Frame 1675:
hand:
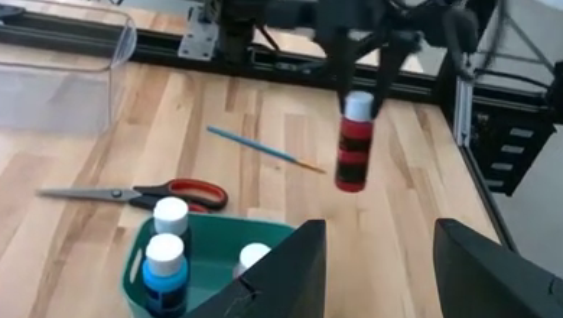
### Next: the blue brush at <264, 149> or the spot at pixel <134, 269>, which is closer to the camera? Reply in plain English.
The closer one is the spot at pixel <134, 269>.

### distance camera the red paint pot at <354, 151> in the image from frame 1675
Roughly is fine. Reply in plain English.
That's 45 centimeters.

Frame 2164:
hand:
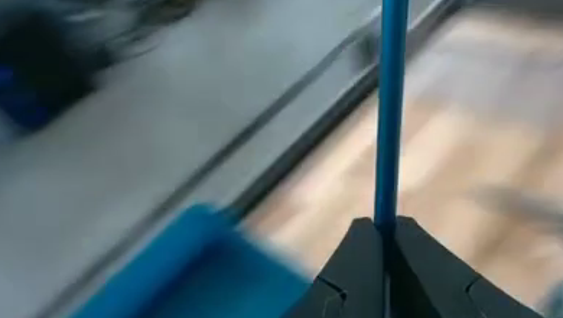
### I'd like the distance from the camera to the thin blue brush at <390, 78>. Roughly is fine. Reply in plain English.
Maybe 9 centimeters.

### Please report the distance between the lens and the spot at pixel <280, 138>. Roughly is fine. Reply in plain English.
It's about 201 centimeters away.

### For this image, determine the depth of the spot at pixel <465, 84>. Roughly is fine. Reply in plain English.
Around 56 centimeters.

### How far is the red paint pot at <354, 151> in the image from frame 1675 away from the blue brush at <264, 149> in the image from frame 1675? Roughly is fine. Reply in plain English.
roughly 20 centimeters

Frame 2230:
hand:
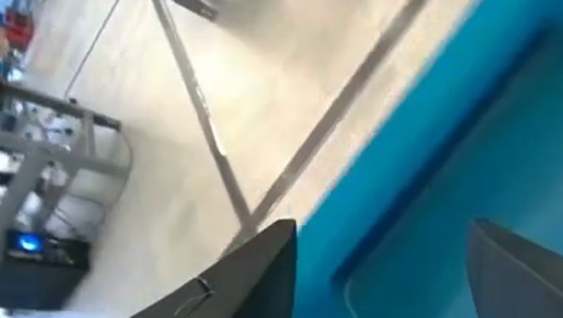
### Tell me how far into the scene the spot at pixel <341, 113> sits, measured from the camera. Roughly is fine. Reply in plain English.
About 177 centimeters from the camera.

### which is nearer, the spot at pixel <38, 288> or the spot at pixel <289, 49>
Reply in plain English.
That would be the spot at pixel <289, 49>.

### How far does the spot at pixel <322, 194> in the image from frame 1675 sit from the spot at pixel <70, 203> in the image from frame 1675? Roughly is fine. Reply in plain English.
My estimate is 28 centimeters.

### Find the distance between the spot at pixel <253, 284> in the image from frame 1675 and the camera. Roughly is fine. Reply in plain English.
Roughly 7 centimeters.

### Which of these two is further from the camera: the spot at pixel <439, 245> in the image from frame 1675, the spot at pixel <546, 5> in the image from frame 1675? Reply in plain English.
The spot at pixel <546, 5> in the image from frame 1675 is further.

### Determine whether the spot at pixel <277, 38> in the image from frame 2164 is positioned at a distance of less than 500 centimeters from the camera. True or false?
True.

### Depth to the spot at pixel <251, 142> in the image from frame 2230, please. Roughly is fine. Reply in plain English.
About 219 centimeters.

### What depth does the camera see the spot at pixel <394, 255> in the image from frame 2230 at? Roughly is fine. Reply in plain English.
31 centimeters, roughly.

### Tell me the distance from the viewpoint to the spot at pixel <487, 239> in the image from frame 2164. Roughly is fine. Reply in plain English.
I'd say 41 centimeters.

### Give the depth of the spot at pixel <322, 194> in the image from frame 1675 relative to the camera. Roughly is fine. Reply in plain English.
That's 59 centimeters.

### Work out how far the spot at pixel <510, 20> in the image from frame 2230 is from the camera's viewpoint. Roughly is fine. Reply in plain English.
25 centimeters from the camera.

